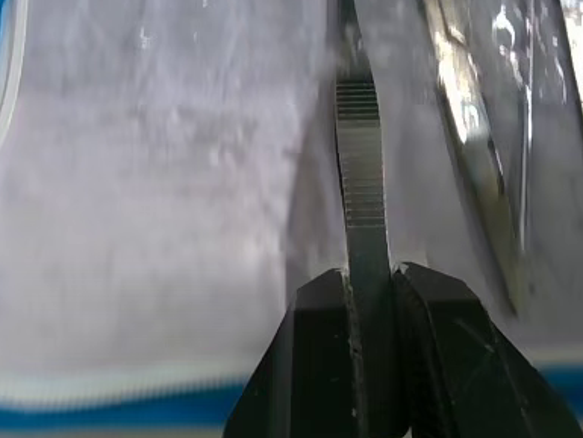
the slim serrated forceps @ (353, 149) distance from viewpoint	12 cm
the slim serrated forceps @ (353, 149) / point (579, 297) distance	6 cm
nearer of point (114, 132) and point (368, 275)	point (368, 275)
